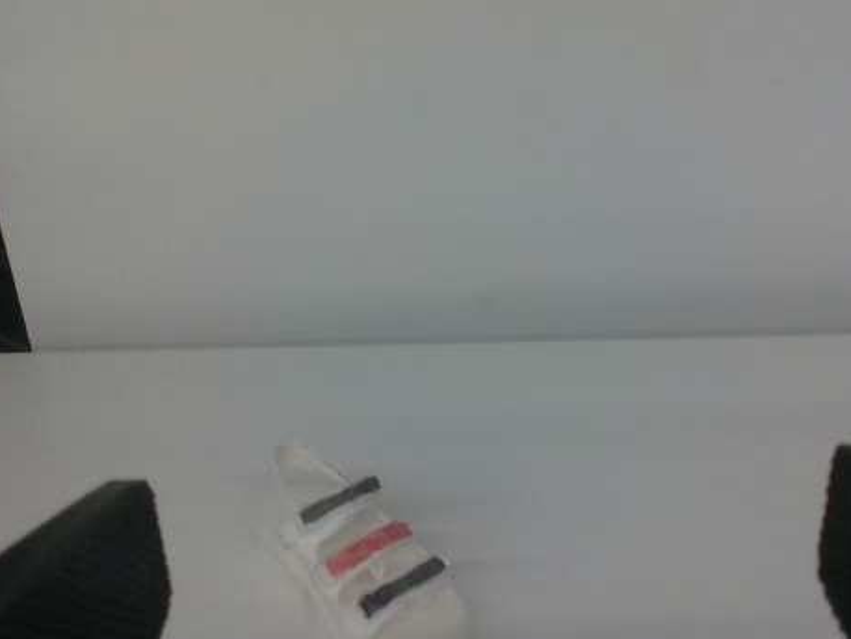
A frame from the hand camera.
The end effector points straight at the shoe after shifting 4 cm left and 14 cm down.
Only counting the approach direction, the shoe is forward of the fingertip plane by 17 cm.
